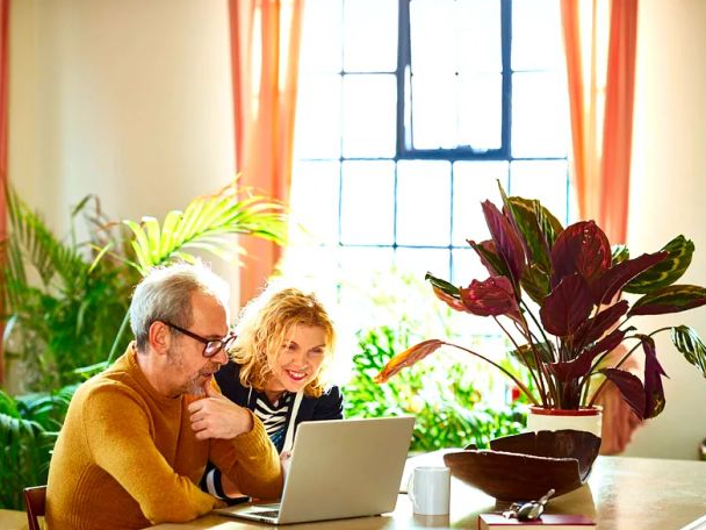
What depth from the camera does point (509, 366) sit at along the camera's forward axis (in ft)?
20.0

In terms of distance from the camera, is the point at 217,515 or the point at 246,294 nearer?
the point at 217,515

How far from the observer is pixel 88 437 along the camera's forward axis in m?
2.90

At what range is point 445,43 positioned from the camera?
22.7ft

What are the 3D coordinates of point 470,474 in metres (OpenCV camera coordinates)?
(0.28, 0.49, 2.94)

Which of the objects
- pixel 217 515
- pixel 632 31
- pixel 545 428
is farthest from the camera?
pixel 632 31

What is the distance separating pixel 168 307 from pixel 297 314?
2.23 ft

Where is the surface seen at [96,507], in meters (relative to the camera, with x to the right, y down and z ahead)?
(-0.62, 0.58, 3.00)

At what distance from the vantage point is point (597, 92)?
6.32 meters

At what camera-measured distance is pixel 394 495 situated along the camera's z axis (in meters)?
2.89

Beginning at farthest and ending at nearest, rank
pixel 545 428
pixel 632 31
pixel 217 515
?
pixel 632 31 > pixel 545 428 > pixel 217 515

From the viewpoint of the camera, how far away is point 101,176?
7.06 meters

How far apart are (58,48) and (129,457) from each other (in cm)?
480

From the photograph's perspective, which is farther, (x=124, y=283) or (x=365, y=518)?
(x=124, y=283)

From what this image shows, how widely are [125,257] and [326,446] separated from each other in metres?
4.20

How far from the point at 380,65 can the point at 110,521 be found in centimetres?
442

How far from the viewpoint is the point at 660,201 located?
20.8 ft

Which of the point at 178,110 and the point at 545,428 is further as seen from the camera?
the point at 178,110

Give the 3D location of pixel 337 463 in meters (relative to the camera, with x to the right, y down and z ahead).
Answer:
(-0.03, 0.44, 2.75)

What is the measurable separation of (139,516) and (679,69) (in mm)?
4275

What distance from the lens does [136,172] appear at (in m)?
7.02

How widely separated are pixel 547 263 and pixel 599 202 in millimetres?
2606

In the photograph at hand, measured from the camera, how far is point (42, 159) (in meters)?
7.14
